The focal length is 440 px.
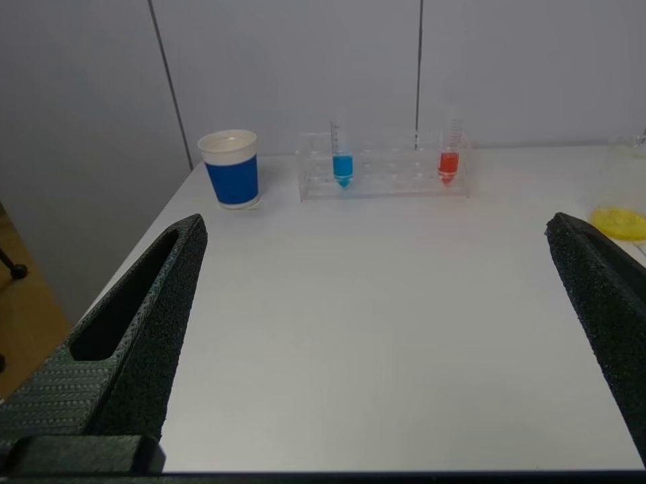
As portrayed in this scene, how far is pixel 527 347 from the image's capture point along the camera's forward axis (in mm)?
373

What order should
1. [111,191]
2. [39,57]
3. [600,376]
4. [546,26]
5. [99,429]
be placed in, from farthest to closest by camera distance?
1. [111,191]
2. [39,57]
3. [546,26]
4. [600,376]
5. [99,429]

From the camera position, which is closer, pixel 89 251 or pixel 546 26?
pixel 546 26

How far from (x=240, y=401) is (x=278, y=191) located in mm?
364

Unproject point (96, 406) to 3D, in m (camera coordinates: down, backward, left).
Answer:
(0.025, -0.069, 0.035)

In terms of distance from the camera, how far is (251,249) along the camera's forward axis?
533 millimetres

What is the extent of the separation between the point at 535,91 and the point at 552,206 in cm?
24.0

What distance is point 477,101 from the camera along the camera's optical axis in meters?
0.707

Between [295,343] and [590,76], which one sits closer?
[295,343]

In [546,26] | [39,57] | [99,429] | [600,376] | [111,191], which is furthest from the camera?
[111,191]

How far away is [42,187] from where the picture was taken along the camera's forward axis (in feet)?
2.960

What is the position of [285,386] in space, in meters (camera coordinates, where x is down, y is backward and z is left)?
(0.119, -0.361, 0.030)

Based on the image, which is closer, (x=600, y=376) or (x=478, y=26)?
(x=600, y=376)

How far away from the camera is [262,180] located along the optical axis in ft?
2.285

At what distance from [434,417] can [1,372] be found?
5.078ft

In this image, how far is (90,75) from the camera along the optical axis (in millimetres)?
745

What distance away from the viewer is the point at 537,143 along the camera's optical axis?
0.742 meters

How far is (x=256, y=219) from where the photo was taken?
0.593 metres

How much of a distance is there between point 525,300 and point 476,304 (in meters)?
0.049

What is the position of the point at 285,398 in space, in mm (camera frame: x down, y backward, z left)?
(126, -351, 29)

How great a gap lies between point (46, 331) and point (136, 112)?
1093 mm

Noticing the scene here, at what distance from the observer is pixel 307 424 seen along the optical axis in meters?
0.330

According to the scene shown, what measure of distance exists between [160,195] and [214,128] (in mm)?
201
